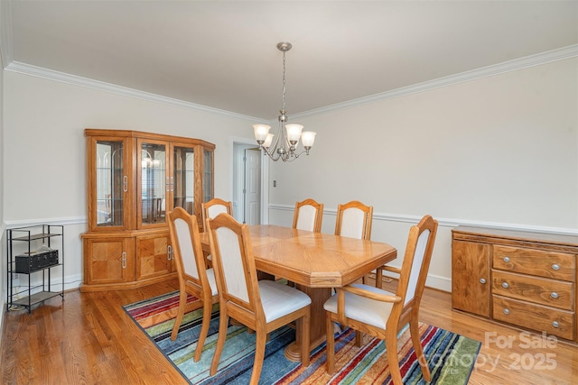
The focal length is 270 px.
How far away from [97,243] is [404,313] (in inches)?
125

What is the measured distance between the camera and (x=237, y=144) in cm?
552

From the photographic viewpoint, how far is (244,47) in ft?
7.68

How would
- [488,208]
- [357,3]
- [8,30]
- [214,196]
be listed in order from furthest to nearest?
[214,196], [488,208], [8,30], [357,3]

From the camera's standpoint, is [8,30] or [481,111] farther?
[481,111]

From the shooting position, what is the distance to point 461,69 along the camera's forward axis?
9.16ft

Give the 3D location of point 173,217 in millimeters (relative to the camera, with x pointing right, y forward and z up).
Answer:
(-858, 2016, -188)

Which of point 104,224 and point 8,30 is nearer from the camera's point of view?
point 8,30

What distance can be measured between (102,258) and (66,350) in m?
1.24

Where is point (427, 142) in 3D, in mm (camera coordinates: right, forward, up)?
(1643, 3207, 599)

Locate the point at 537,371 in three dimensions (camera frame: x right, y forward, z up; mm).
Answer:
(1672, 1818, -1202)

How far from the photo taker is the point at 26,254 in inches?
103

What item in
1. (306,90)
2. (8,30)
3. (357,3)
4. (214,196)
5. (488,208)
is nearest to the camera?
(357,3)

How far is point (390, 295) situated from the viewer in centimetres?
169

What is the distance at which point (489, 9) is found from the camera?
1.83m

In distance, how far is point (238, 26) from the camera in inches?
80.3

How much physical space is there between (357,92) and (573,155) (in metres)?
2.18

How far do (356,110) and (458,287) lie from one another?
250 cm

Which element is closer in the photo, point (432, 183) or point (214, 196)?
point (432, 183)

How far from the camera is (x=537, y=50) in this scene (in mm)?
2395

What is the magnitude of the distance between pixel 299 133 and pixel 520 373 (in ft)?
7.46

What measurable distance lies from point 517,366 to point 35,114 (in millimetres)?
4791

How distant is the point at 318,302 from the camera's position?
204cm
